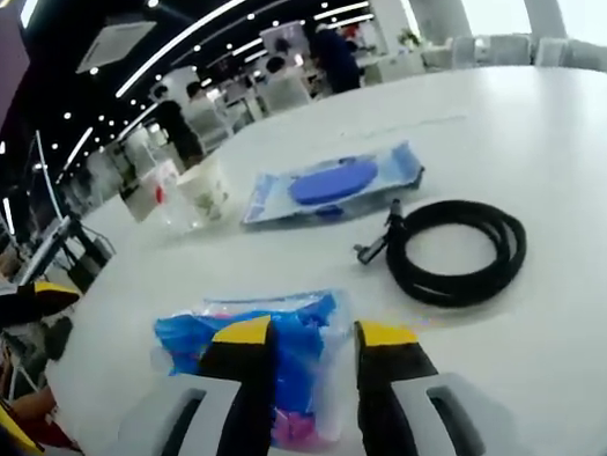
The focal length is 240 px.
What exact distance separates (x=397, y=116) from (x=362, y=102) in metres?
0.238

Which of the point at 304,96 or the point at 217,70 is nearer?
the point at 304,96

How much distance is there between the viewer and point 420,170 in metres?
0.203

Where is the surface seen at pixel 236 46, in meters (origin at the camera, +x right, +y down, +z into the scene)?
(-1.587, -4.077, 4.315)

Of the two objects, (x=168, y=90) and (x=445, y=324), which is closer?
(x=445, y=324)

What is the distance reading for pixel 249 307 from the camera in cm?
19.0

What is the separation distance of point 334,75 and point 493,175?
2477 mm

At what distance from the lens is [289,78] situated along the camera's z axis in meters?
2.085

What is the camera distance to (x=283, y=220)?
27.6 centimetres

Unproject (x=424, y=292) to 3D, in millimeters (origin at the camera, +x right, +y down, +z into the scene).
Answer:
(74, 40, 134)

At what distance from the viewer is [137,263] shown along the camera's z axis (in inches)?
13.82

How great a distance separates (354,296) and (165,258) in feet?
0.932

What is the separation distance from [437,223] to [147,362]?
0.290 m

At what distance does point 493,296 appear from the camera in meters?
0.113

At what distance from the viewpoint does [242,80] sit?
9.848 ft

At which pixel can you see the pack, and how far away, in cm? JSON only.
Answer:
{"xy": [300, 366], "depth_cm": 12.2}

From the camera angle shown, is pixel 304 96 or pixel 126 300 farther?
pixel 304 96

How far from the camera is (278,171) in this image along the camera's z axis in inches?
15.99
